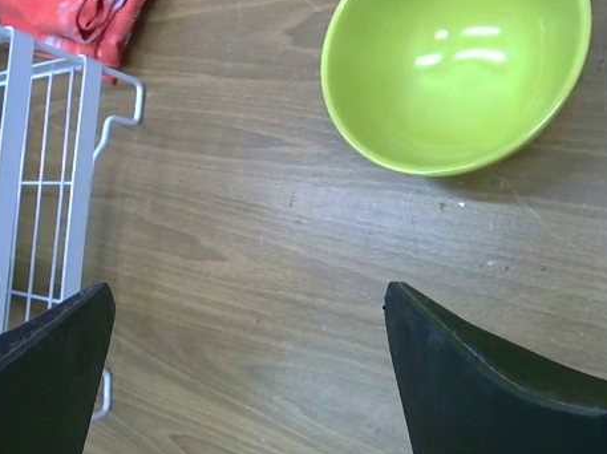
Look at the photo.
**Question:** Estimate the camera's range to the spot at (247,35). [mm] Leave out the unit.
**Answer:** 348

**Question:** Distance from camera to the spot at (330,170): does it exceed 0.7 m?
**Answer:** No.

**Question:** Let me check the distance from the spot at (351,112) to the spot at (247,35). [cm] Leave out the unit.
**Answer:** 13.7

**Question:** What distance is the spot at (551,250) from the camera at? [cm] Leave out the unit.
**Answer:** 25.1

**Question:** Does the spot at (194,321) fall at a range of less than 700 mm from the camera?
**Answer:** Yes.

